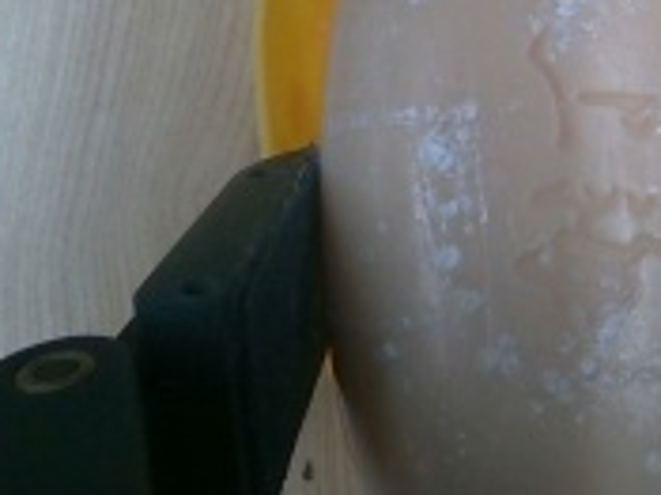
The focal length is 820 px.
**Question:** How far off is the soap bar @ (587,224) from whoever took this picture?
**Answer:** 2.5 in

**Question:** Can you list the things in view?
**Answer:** A black gripper finger, a pinkish-beige object like a bar of soap, part of a yellow object, and a wood-grain surface.

**Question:** The point at (247,141) further away than the point at (579,277)?
**Answer:** Yep

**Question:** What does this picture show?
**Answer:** A close-up of a dark gripper finger against a smooth, pinkish-beige object that looks like a bar of soap, with something yellow behind it on a light wood-grain surface.

**Question:** Depth estimate for the point at (322,171), please.
**Answer:** 3.2 in

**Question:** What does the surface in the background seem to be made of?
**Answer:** Wood, or something with a wood-grain look

**Question:** Which one's further back, the point at (175,179) or the point at (428,425)?
**Answer:** The point at (175,179)

